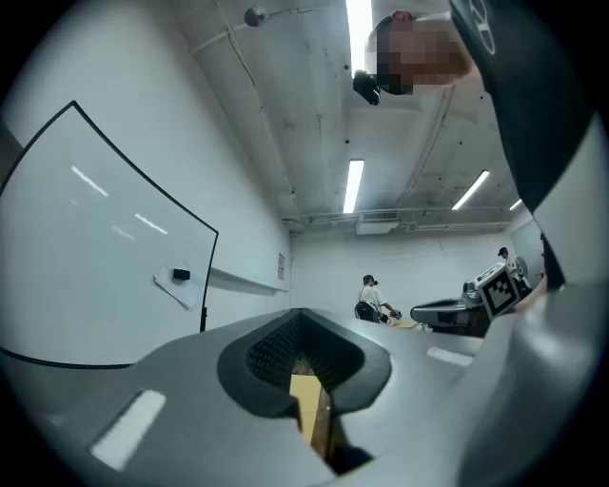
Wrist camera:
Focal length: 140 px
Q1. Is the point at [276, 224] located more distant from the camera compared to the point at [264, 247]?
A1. Yep

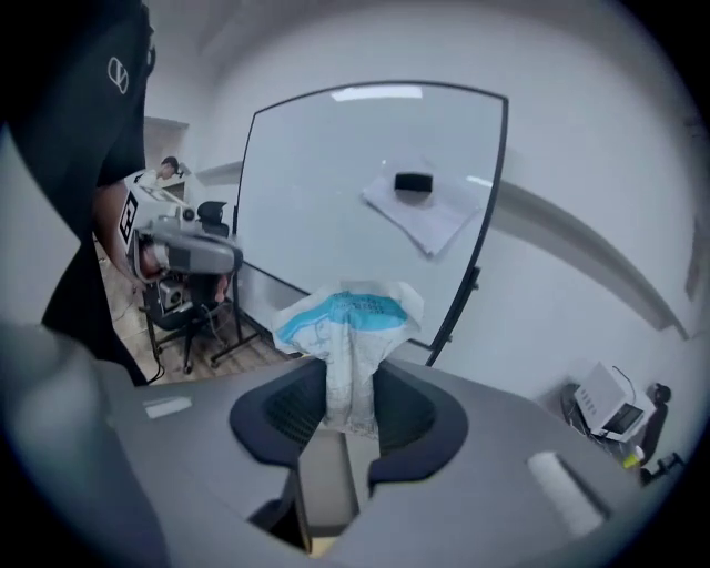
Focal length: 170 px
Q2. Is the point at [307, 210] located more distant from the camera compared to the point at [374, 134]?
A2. Yep

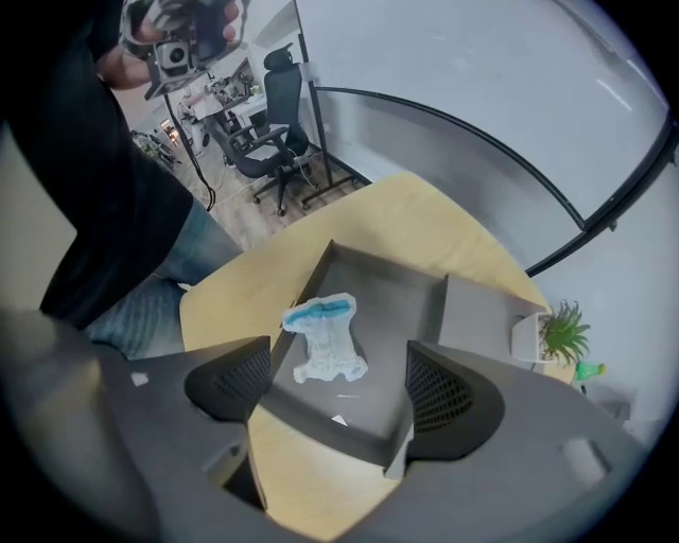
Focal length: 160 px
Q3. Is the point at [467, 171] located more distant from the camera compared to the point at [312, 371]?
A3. Yep

